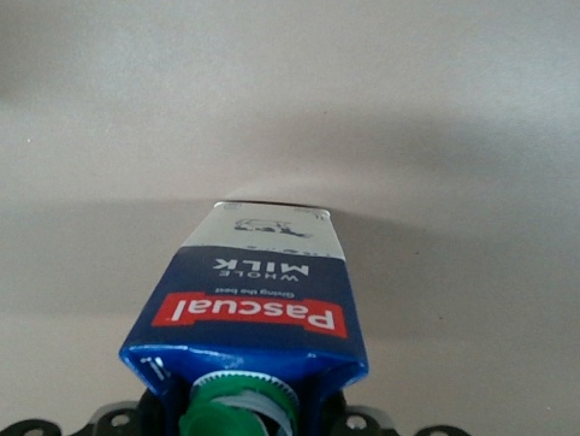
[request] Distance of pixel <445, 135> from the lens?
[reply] 304 mm
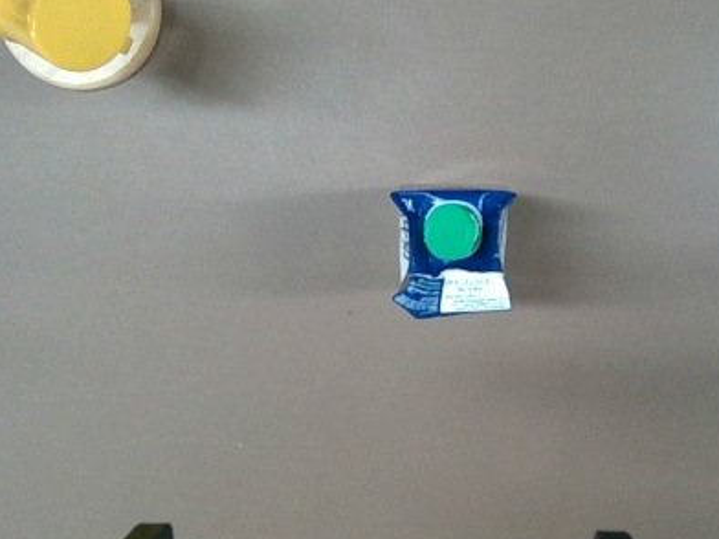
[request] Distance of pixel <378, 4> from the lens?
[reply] 573 mm
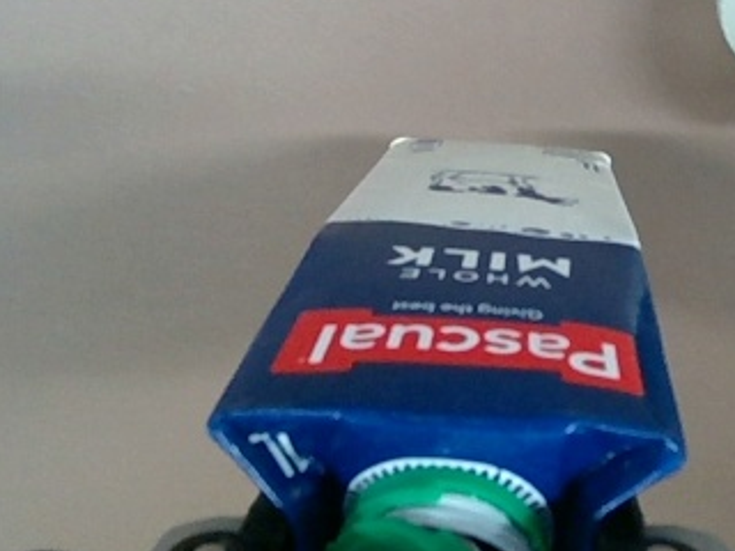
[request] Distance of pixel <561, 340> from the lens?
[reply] 153 mm
